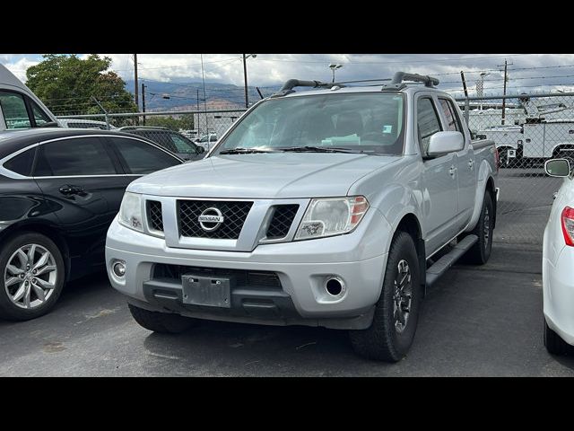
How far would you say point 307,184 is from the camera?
3.33 metres

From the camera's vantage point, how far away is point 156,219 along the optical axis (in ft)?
12.0

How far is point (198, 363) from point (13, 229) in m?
2.07

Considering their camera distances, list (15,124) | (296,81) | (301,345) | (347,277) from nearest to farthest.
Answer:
(347,277), (301,345), (296,81), (15,124)

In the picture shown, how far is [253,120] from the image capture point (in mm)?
4941

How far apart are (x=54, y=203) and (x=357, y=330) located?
3088mm

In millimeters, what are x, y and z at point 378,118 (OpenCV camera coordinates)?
(720, -763, 4441)

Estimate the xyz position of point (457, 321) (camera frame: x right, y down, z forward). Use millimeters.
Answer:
(1385, 862, 4551)

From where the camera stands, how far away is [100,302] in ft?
17.6

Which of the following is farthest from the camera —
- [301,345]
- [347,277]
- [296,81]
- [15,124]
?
[15,124]

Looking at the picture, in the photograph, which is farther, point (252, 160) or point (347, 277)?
point (252, 160)

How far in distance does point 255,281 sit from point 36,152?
295cm

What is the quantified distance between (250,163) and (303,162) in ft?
1.32

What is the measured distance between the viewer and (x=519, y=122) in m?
20.7

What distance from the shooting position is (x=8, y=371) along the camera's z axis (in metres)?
3.83

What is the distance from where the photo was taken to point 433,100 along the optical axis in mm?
5156

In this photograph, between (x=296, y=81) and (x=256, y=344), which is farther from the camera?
(x=296, y=81)

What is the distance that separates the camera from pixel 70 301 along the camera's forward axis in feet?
17.7

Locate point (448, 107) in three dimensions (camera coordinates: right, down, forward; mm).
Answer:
(1641, -1096, 5691)

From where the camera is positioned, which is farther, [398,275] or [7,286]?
[7,286]

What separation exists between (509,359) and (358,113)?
7.01ft

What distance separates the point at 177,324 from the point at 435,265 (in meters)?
2.14

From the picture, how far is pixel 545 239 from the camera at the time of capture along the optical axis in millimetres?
3793
